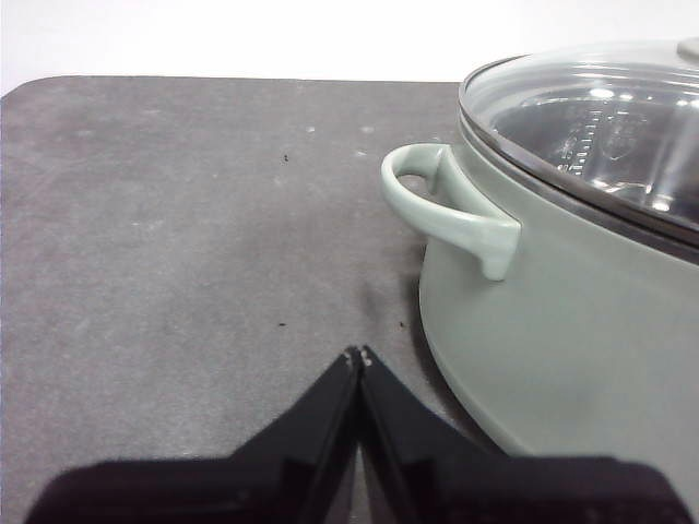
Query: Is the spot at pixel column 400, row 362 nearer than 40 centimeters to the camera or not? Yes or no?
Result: Yes
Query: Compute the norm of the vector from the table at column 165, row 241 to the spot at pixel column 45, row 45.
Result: 495 millimeters
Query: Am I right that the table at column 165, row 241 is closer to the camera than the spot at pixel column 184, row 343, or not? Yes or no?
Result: No
